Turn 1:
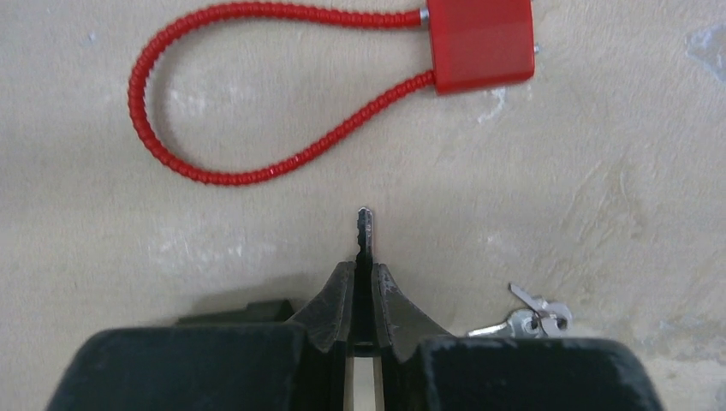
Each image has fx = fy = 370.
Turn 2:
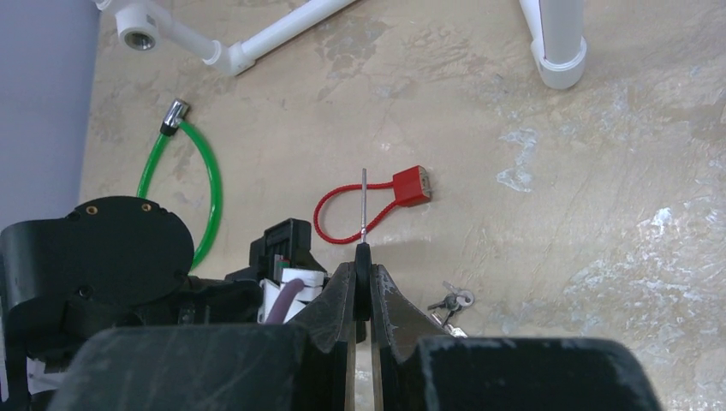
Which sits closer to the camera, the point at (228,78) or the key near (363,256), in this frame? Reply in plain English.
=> Between the point at (228,78) and the key near (363,256), the one more in the foreground is the key near (363,256).
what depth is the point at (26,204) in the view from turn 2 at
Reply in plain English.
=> Measured from the camera, the point at (26,204) in the view from turn 2 is 66.1 cm away.
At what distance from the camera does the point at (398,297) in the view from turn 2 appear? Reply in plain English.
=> Looking through the camera, the point at (398,297) in the view from turn 2 is about 10.3 cm away.
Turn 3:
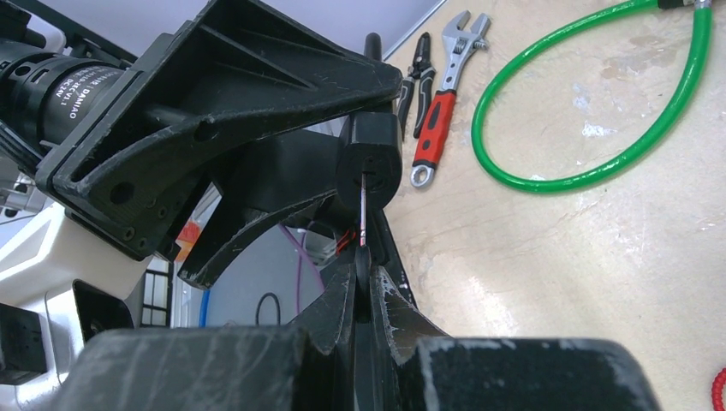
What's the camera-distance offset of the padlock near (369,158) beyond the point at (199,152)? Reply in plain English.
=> The extra depth of the padlock near (369,158) over the point at (199,152) is 2.4 cm.
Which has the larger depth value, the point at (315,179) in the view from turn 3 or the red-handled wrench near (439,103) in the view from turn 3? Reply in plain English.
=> Between the point at (315,179) in the view from turn 3 and the red-handled wrench near (439,103) in the view from turn 3, the greater distance from the camera belongs to the red-handled wrench near (439,103) in the view from turn 3.
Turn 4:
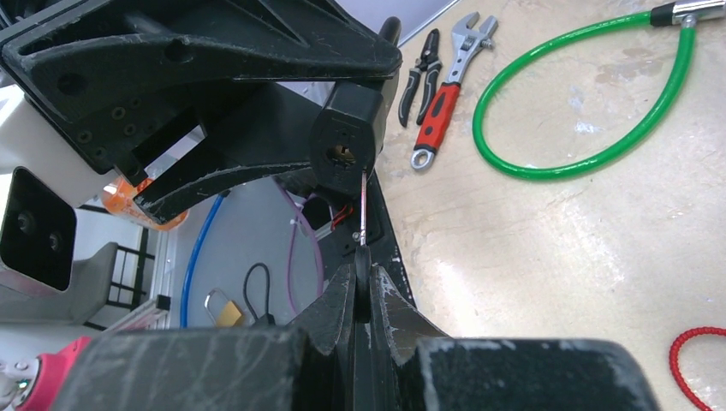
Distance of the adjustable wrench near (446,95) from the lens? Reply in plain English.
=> In camera coordinates, the adjustable wrench near (446,95) has a depth of 50.6 cm.
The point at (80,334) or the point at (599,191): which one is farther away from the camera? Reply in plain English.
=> Between the point at (80,334) and the point at (599,191), the object deeper in the scene is the point at (80,334).
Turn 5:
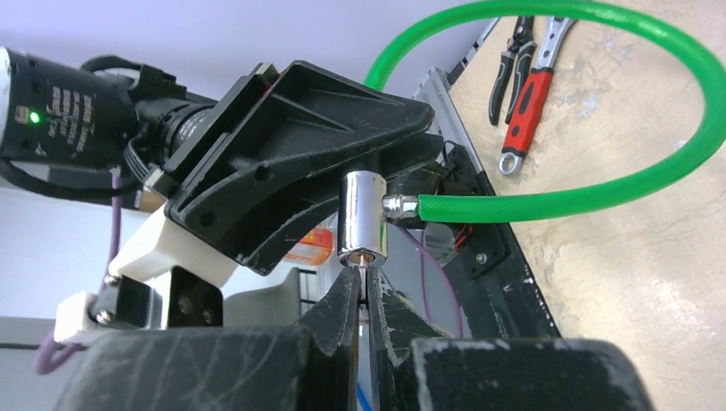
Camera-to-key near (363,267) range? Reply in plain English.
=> The key near (363,267) sits 13.6 cm from the camera.
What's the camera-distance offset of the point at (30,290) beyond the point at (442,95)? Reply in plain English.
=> The depth of the point at (30,290) exceeds that of the point at (442,95) by 146.9 cm.
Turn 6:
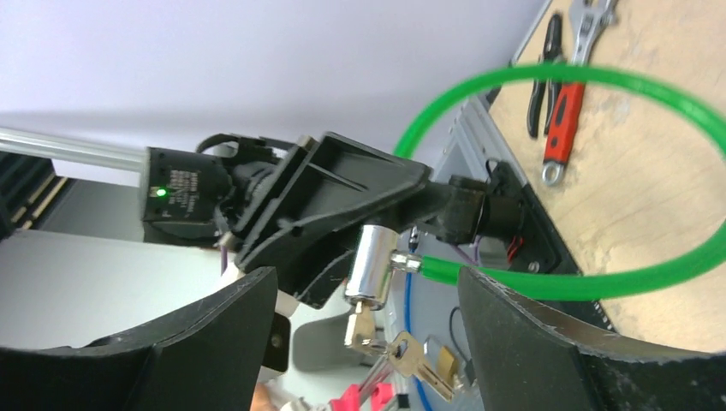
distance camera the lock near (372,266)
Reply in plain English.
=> The lock near (372,266) sits 18.3 cm from the camera.
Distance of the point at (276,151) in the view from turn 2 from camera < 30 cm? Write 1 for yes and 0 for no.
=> 0
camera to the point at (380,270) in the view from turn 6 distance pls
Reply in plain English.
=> From the lens, the point at (380,270) in the view from turn 6 is about 18.3 cm away.
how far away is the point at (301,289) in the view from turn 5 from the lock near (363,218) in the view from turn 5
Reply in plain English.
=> The segment joining the lock near (363,218) in the view from turn 5 and the point at (301,289) in the view from turn 5 has a length of 258.5 cm.
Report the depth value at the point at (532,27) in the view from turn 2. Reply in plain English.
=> Measured from the camera, the point at (532,27) in the view from turn 2 is 32.5 cm away.
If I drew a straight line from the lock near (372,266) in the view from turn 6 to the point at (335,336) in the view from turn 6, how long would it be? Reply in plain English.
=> The distance of the lock near (372,266) in the view from turn 6 from the point at (335,336) in the view from turn 6 is about 270.1 cm.
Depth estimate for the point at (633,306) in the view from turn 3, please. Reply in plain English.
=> Relative to the camera, the point at (633,306) in the view from turn 3 sits at a depth of 29.1 cm.
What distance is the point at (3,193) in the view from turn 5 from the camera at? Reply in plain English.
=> The z-distance from the camera to the point at (3,193) in the view from turn 5 is 228.3 cm.
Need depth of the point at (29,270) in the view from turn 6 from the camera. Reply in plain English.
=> The picture puts the point at (29,270) in the view from turn 6 at a depth of 246.4 cm.
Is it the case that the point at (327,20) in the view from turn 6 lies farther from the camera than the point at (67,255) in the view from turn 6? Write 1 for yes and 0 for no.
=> 0
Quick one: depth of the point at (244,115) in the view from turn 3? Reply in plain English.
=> The point at (244,115) in the view from turn 3 is at a depth of 13.0 cm.
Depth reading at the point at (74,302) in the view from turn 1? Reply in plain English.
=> Looking through the camera, the point at (74,302) in the view from turn 1 is about 15.6 cm away.
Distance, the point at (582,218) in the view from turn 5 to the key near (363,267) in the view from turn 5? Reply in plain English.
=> From the point at (582,218) in the view from turn 5 to the key near (363,267) in the view from turn 5 it is 31.9 cm.
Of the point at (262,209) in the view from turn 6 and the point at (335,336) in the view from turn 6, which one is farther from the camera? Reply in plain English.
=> Comparing how far the point at (335,336) in the view from turn 6 and the point at (262,209) in the view from turn 6 are from the camera, the farther is the point at (335,336) in the view from turn 6.
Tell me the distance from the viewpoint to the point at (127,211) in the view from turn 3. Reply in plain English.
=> The point at (127,211) in the view from turn 3 sits 12.1 cm from the camera.
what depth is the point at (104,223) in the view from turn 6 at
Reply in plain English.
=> Looking through the camera, the point at (104,223) in the view from turn 6 is about 273.4 cm away.
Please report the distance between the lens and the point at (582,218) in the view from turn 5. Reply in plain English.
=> The camera sees the point at (582,218) in the view from turn 5 at a depth of 37.1 cm.
